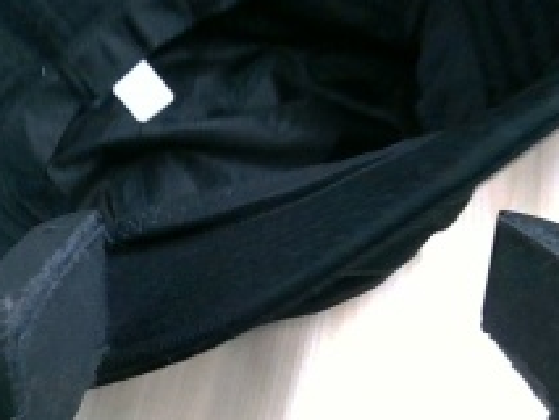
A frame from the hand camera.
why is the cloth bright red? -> it isn't red, it's black
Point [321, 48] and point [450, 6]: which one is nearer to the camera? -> Point [450, 6]
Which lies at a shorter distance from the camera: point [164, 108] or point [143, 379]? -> Point [143, 379]
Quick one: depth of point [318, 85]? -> 278 millimetres
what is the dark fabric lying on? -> a pale wood-look surface
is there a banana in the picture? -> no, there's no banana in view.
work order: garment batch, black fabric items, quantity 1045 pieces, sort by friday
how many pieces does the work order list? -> 1045 pieces
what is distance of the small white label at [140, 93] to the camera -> 278 millimetres
